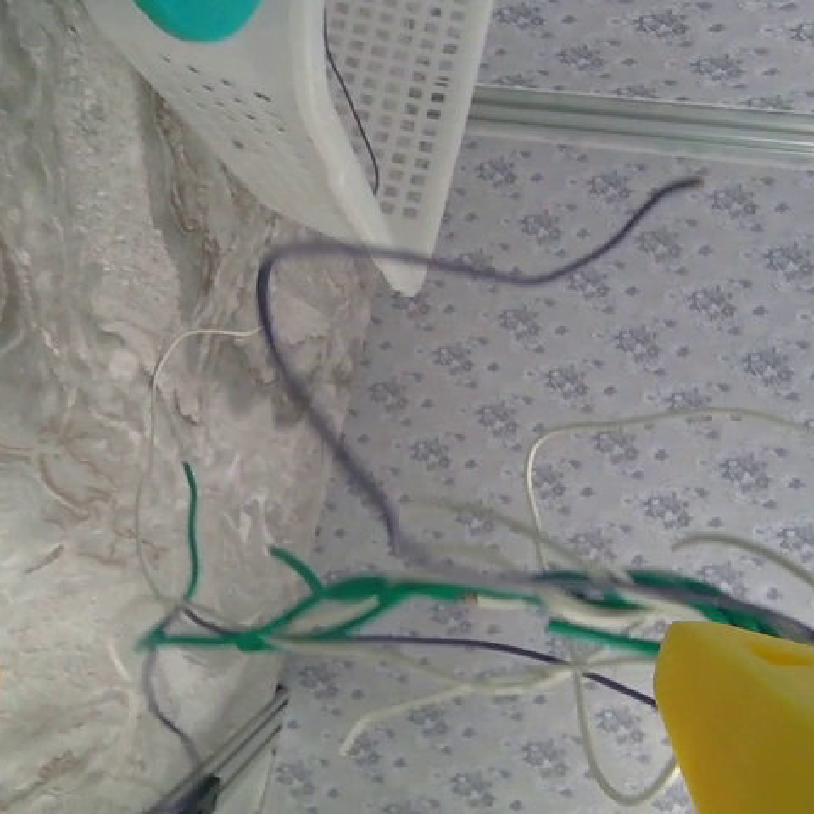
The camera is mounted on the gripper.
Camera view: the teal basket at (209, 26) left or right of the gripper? left
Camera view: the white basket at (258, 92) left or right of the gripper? left
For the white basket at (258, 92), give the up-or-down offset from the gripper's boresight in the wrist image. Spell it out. up seven centimetres
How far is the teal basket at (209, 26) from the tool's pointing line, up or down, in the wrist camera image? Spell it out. up eight centimetres
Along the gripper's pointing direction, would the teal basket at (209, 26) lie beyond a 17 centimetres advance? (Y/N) N
